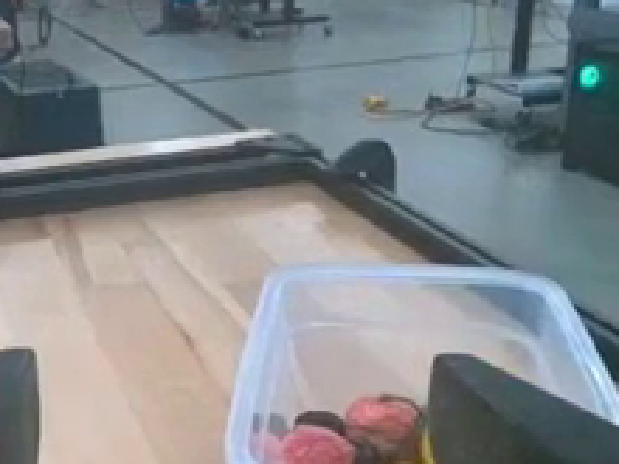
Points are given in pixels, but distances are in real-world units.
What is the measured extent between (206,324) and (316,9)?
4607 millimetres

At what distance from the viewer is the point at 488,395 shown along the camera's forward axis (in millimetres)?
96

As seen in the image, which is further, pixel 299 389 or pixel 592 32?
pixel 592 32

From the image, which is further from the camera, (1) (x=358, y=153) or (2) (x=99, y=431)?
(1) (x=358, y=153)

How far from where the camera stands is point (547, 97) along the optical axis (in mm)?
4181

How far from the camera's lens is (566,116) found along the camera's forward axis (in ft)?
12.717

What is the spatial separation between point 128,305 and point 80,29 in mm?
4586

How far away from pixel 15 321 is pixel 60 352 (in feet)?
0.187

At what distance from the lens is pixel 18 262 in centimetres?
64.2

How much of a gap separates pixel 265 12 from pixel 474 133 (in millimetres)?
1250

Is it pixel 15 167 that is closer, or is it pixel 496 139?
pixel 15 167

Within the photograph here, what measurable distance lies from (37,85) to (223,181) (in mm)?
2038

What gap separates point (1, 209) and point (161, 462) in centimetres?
38.6

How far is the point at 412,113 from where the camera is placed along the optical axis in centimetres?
476.6

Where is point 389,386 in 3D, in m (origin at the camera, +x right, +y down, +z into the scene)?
(0.035, 0.071, 0.433)

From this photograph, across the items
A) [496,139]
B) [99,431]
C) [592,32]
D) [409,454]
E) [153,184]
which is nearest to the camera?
[409,454]

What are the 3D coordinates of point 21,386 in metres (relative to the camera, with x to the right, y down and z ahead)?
(-0.031, 0.017, 0.094)

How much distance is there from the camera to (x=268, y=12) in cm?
490.0

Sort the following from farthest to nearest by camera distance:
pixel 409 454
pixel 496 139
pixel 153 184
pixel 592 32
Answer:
pixel 496 139 → pixel 592 32 → pixel 153 184 → pixel 409 454

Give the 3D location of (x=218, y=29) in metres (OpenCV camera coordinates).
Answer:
(-0.513, -1.102, 5.040)

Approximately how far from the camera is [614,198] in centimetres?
372.6

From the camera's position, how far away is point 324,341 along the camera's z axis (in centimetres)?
42.5

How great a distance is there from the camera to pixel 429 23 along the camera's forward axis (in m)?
4.876
